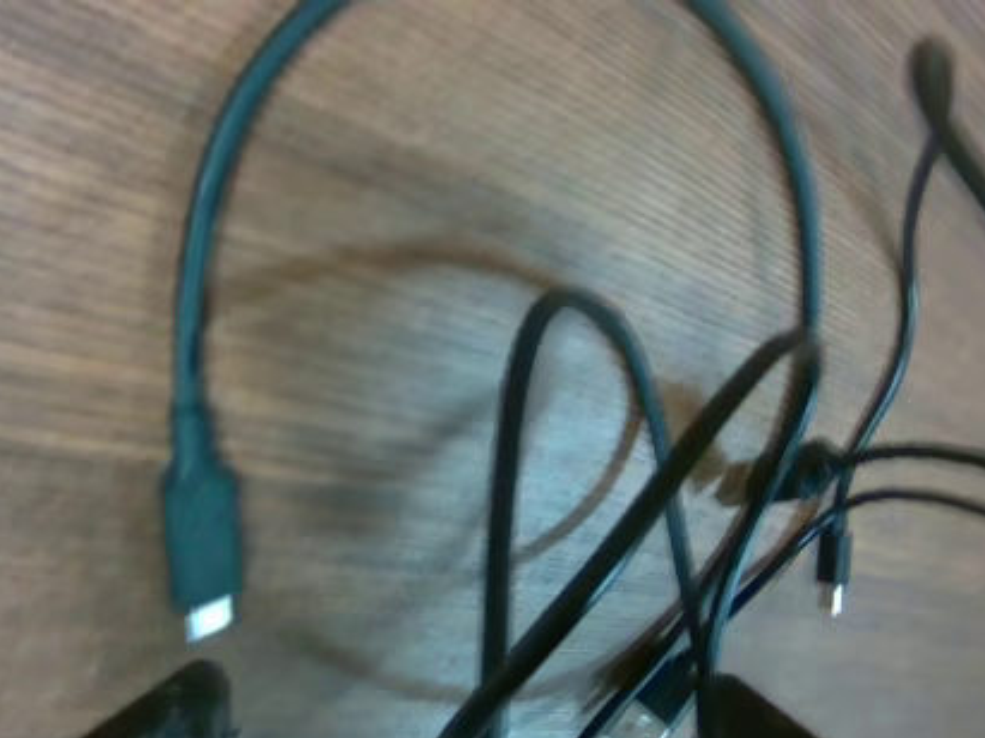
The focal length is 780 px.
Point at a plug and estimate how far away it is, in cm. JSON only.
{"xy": [202, 513], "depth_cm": 13.0}
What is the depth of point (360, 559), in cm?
15.3
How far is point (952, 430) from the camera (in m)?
0.252
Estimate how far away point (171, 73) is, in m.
0.111
